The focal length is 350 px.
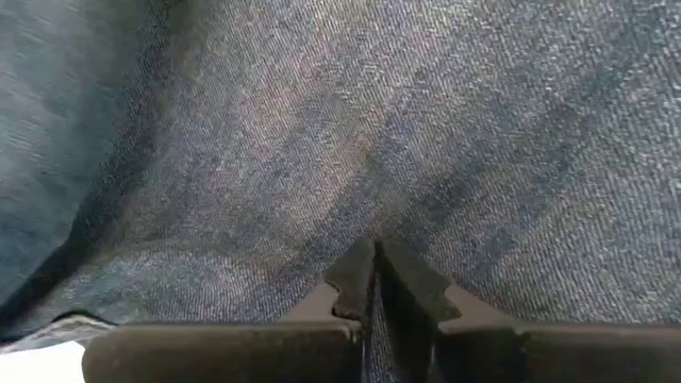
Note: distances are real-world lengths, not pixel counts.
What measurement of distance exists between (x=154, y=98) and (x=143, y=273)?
64mm

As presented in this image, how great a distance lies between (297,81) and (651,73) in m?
0.10

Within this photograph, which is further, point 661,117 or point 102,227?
point 102,227

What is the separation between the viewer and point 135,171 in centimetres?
13.0

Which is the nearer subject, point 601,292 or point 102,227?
point 601,292

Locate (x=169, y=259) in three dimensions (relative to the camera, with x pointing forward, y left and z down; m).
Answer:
(0.123, 0.063, 0.024)

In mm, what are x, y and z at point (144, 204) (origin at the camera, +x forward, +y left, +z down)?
(131, 77, 4)

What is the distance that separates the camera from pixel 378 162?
10.5cm

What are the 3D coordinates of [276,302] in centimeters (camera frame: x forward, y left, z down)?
(11.3, 2.2, 3.6)

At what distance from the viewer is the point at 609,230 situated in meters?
0.09

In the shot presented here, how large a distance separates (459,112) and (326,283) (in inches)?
2.47

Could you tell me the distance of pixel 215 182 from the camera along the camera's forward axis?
4.84 inches

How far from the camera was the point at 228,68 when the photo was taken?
117 mm

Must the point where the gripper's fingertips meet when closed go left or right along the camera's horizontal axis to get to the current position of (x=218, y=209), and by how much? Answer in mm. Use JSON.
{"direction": "left", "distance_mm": 56}

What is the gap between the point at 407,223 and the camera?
0.11 metres

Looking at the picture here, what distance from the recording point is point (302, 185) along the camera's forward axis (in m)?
0.11

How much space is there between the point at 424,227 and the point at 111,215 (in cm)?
11.8

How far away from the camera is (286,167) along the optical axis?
11.4 centimetres

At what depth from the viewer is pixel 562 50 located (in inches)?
3.69

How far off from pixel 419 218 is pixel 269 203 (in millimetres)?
50

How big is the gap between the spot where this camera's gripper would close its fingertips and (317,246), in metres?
0.02

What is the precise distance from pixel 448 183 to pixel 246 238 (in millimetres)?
71

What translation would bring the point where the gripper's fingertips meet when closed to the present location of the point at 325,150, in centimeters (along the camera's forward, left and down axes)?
(0.1, 1.7, -3.2)
